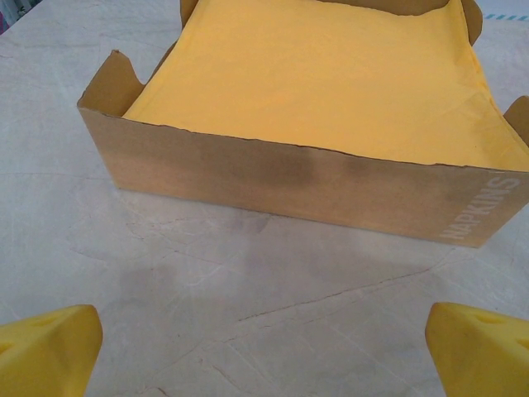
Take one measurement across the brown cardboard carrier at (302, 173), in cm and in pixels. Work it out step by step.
Physical span ≈ 20.3 cm
Edge pixels: (79, 107), (495, 231)
Span in pixels = √((495 − 79)² + (231 − 107)²) = 434 px
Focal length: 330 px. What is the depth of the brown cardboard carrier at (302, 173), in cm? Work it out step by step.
Distance from the camera = focal length × physical span ÷ span in pixels = 330 × 20.3 ÷ 434 = 15.4 cm
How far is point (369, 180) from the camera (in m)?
0.144
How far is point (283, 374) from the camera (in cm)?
13.2
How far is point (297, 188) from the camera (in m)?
0.157
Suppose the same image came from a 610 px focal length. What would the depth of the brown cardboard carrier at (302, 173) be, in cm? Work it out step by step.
Distance from the camera = focal length × physical span ÷ span in pixels = 610 × 20.3 ÷ 434 = 28.5 cm
